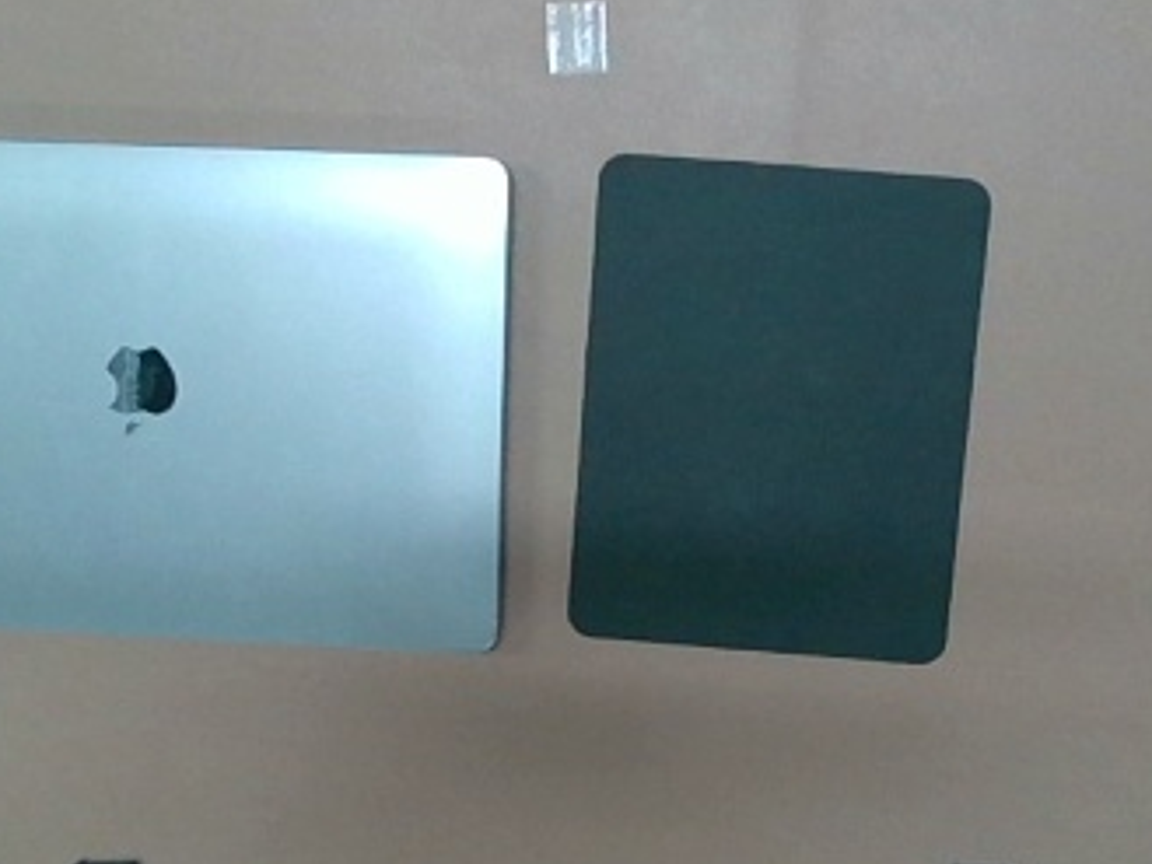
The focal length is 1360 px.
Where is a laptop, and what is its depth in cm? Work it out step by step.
Pixel: (138, 390)
Endpoints: (142, 633), (158, 147)
Size in pixels = √((158 - 142)² + (633 - 147)²) = 486 px
True size ≈ 20.9 cm
Distance = focal length × true size / size in pixels = 1360 × 20.9 / 486 = 58.5 cm
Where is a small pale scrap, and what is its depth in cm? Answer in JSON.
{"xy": [572, 22], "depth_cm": 56.0}
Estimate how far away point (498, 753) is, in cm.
59.6
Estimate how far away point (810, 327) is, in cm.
56.9
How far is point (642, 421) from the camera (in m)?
0.58
